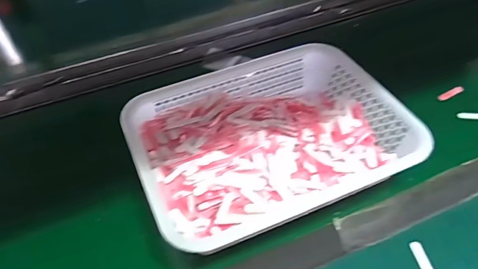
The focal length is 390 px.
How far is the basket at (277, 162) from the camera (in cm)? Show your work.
Opposite edges: (156, 227), (421, 120)
Physical span ~ 40.6 cm
Span in pixels = sqrt((421 - 156)**2 + (227 - 120)**2) = 286 px
Distance from the camera = focal length * physical span / span in pixels = 390 * 40.6 / 286 = 55.4 cm
